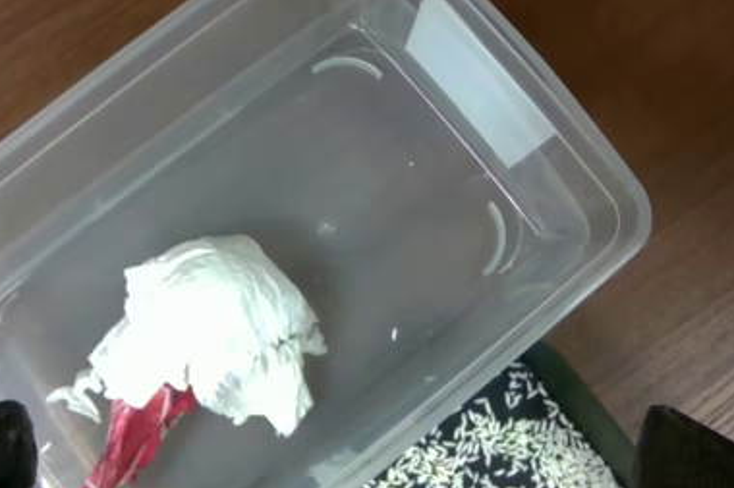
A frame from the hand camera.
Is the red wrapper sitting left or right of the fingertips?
left
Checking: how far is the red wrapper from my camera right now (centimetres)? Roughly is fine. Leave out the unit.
30
